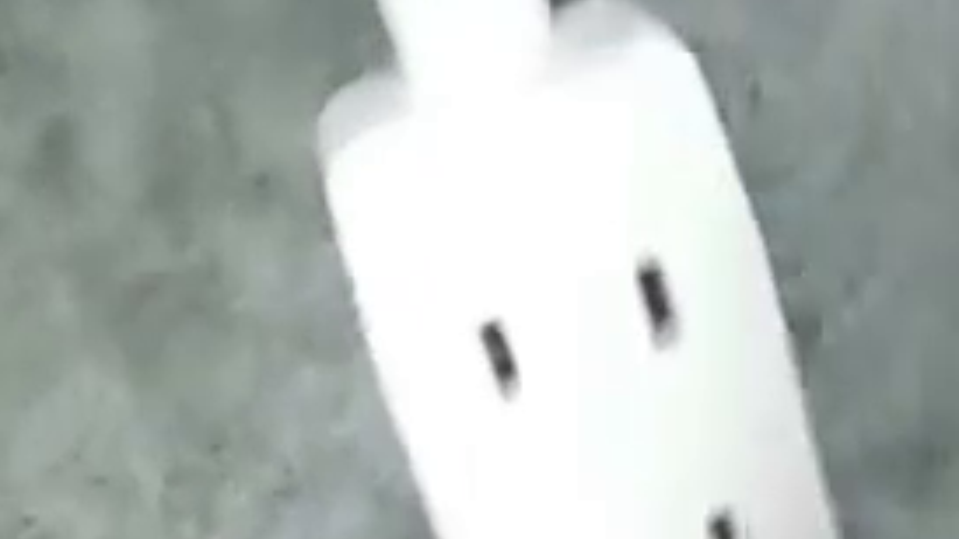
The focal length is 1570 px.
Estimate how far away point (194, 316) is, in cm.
13.3
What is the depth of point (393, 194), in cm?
11.0
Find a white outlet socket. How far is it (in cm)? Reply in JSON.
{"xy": [572, 372], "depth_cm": 11.7}
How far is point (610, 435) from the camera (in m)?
0.12
